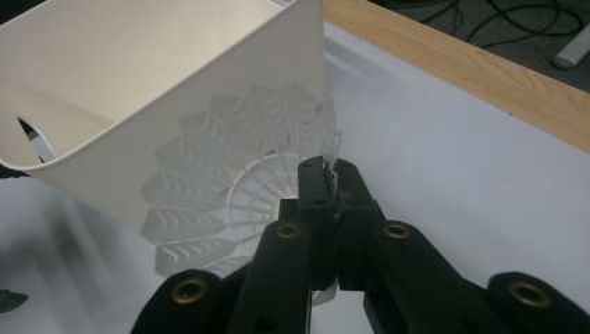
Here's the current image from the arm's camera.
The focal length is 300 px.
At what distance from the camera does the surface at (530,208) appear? around 26 cm
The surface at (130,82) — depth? around 34 cm
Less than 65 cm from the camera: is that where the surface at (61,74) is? yes
